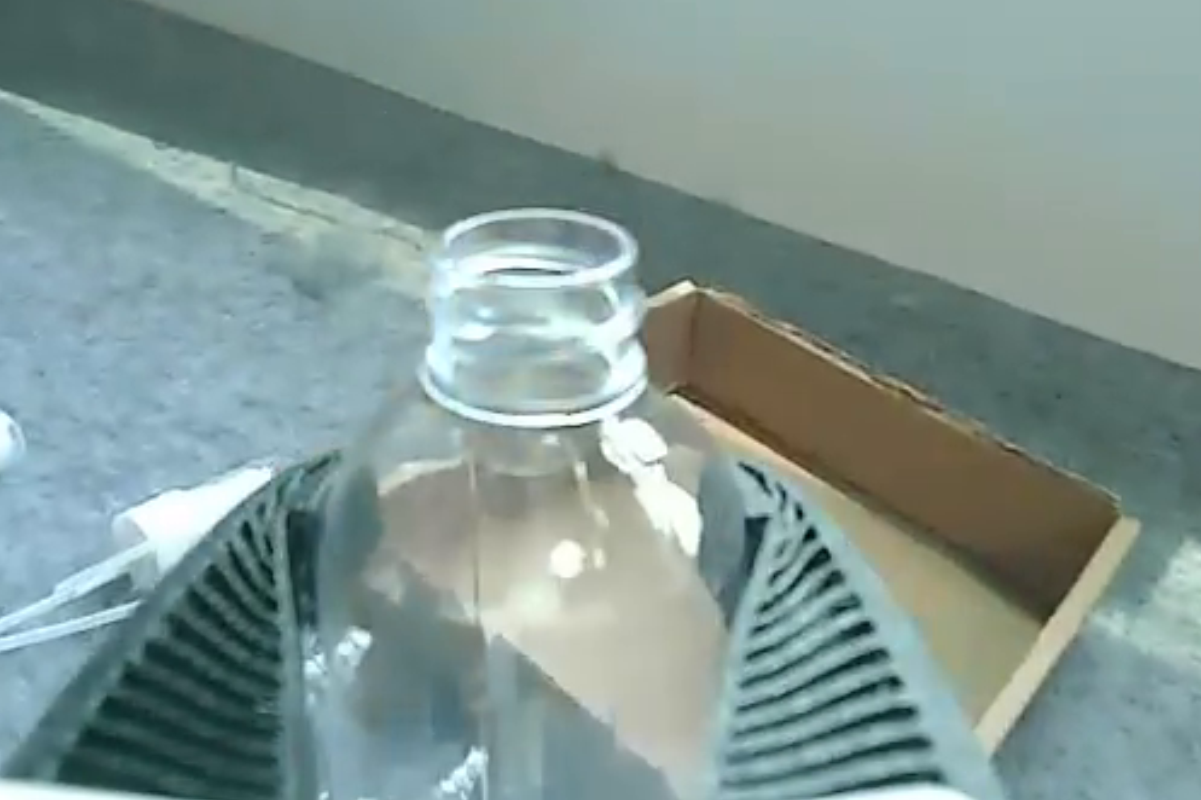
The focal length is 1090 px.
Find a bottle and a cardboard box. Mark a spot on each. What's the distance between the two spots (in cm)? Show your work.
Bottle: at (532, 545), depth: about 9.9 cm
Cardboard box: at (1001, 547), depth: about 31.8 cm
Gap in the image plane: about 14.1 cm
Depth gap = 31.8 - 9.9 = 21.9 cm
Distance = sqrt(gap in the image plane^2 + depth gap^2) = sqrt(14.1^2 + 21.9^2) = 26.0 cm
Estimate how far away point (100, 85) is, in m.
0.550
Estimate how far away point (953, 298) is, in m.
0.461
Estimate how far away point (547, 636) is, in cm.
9.7
